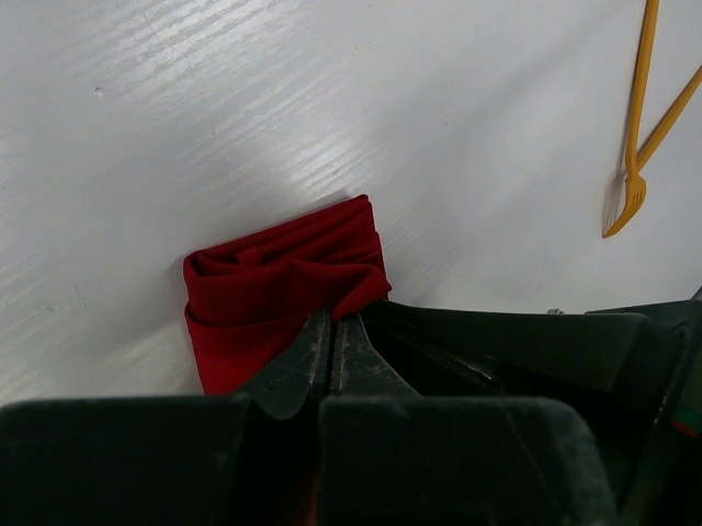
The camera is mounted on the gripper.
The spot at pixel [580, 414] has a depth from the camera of 10.3cm.
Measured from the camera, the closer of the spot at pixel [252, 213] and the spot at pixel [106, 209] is the spot at pixel [106, 209].
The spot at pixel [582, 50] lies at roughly 24.1cm from the camera.
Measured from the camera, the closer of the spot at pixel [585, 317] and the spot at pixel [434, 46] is the spot at pixel [585, 317].
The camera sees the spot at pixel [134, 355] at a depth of 15.1cm.
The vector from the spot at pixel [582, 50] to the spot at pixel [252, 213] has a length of 21.2cm.
